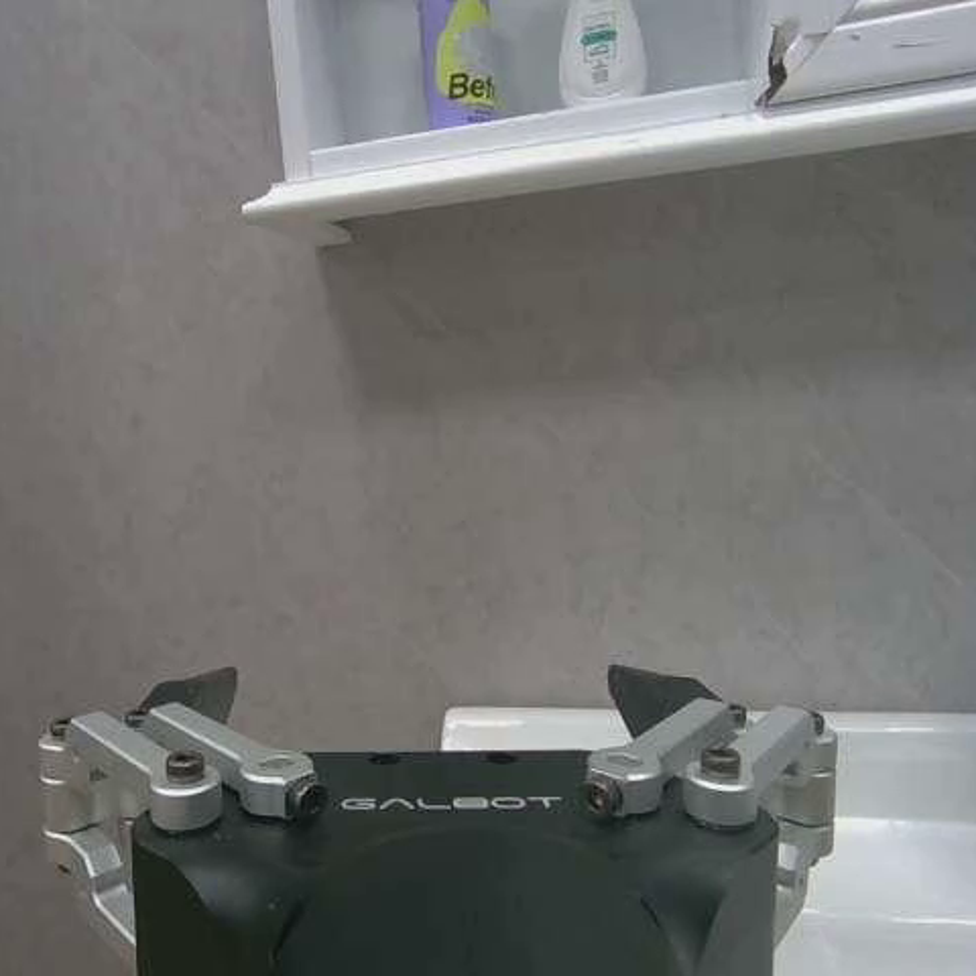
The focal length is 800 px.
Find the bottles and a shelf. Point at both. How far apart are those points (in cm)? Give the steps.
Bottles: pixel (460, 37), depth ≈ 48.1 cm
Shelf: pixel (543, 153), depth ≈ 43.8 cm
Gap across the image ≈ 9.9 cm
Depth gap = 48.1 - 43.8 = 4.3 cm
Straight-line distance = √(gap across the image² + depth gap²) = √(9.9² + 4.3²) = 10.8 cm
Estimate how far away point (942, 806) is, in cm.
52.5
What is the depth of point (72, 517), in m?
0.696
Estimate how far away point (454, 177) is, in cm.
45.2
